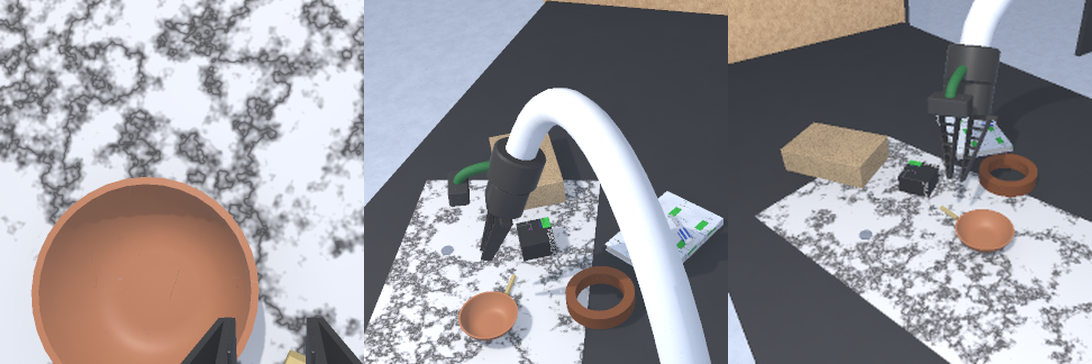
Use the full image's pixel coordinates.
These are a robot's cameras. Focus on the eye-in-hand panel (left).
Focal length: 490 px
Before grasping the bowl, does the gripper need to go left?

yes

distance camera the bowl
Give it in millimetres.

The bowl sits 217 mm from the camera.

